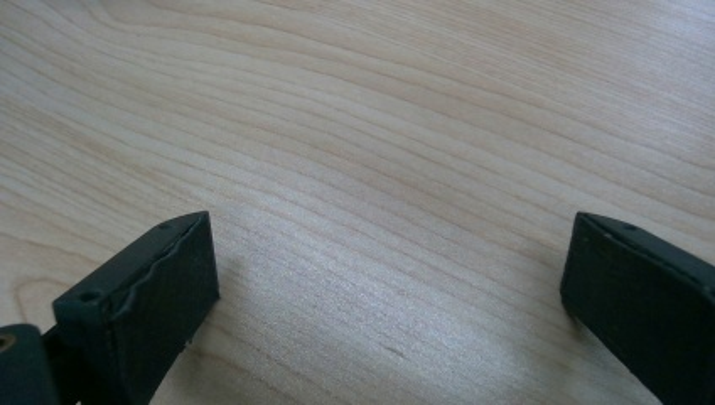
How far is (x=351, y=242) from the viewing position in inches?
4.03

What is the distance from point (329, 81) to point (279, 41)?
2.9cm

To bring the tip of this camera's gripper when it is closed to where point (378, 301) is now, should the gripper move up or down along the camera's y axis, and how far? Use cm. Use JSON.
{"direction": "down", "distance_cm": 1.9}

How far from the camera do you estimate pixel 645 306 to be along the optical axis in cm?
6.4

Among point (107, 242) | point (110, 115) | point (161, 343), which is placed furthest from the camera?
point (110, 115)

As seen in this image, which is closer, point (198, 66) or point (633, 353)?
point (633, 353)

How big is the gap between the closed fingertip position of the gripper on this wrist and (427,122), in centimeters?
3.7

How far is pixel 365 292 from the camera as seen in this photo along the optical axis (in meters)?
0.096

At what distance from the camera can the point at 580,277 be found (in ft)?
0.259

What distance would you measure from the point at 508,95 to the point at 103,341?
0.424 ft

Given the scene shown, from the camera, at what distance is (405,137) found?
0.389 feet

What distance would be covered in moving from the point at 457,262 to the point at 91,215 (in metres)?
0.105

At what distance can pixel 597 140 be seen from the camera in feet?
0.386

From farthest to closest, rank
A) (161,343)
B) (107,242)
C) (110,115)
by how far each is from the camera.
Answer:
(110,115) > (107,242) > (161,343)

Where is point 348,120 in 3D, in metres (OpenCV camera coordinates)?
(-0.003, -0.027, 0.122)

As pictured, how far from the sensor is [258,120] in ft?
0.399

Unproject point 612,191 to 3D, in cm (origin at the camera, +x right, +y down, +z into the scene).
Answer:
(7.7, -0.3, 11.0)

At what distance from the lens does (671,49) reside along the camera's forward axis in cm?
13.7

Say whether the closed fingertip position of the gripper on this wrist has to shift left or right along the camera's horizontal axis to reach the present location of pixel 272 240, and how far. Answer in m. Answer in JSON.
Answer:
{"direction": "left", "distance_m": 0.032}

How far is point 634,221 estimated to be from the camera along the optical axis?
0.344 ft

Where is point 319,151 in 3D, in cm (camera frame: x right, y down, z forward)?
(-1.2, -1.6, 11.6)

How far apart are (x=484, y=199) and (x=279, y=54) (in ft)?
0.296

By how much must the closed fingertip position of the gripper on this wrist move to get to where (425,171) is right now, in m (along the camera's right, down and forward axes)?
(0.012, -0.016, 0.000)

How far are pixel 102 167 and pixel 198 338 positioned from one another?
64 millimetres

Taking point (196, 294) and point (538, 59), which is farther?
point (538, 59)

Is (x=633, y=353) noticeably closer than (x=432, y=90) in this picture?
Yes

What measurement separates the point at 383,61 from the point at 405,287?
83mm
